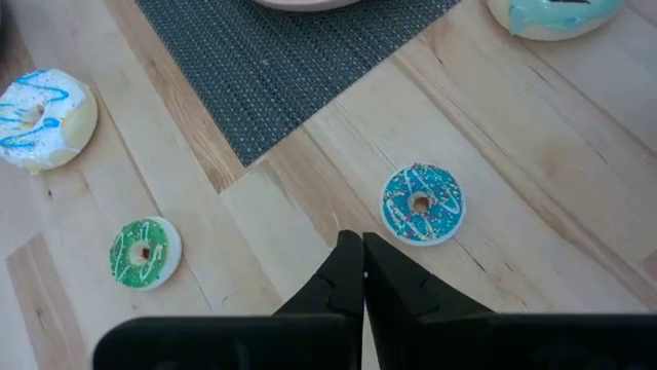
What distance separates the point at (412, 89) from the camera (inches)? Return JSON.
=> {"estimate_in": 9.0}
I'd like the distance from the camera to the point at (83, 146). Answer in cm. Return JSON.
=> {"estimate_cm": 26.6}
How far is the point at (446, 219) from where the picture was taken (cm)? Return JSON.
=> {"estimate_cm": 18.6}
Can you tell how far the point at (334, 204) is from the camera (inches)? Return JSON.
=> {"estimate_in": 8.6}
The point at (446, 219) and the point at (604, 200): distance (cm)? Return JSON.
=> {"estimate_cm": 9.1}
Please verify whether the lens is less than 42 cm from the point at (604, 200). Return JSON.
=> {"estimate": true}
